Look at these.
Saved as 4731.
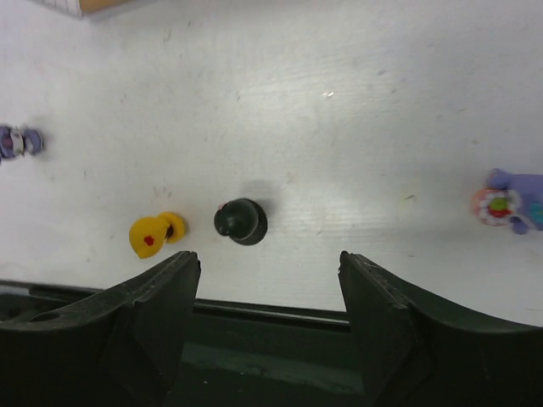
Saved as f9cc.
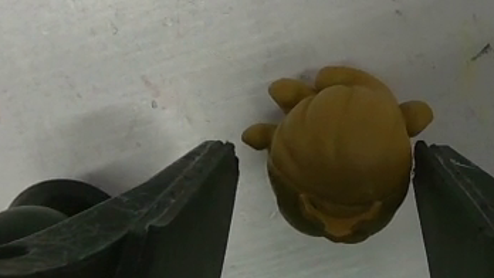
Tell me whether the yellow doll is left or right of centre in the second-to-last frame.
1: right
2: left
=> 2
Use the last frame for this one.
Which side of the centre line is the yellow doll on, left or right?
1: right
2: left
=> 1
